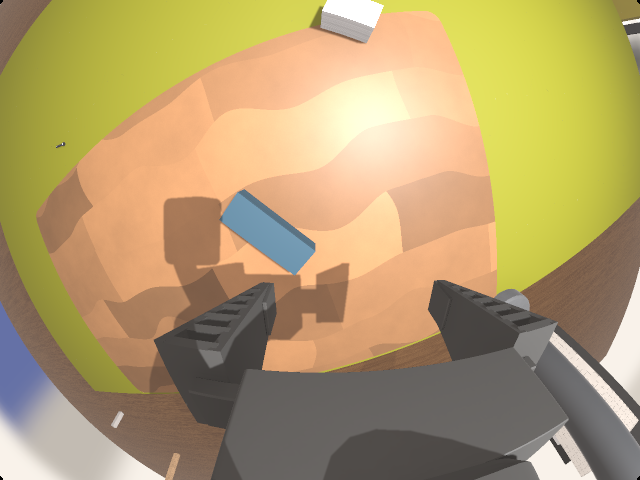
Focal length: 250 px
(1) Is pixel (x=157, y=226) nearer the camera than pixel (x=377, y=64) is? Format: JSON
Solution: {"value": false}
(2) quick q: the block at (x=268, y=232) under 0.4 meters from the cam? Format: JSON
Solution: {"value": true}
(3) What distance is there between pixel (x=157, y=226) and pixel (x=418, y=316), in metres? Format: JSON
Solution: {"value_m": 0.30}
